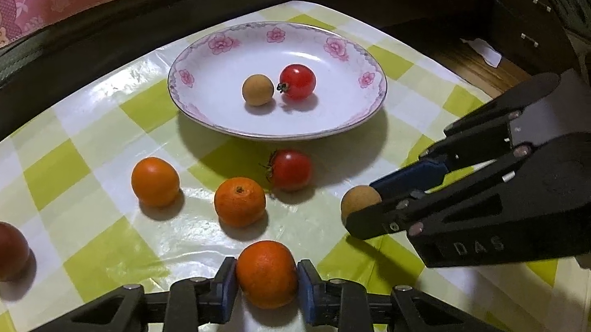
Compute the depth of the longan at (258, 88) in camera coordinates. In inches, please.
about 9.1 in
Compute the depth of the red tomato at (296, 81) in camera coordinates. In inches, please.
about 9.2 in
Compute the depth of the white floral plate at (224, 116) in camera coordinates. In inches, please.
about 9.2 in
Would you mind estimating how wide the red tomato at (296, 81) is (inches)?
about 1.2 in
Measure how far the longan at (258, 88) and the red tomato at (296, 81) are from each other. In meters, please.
about 0.031 m
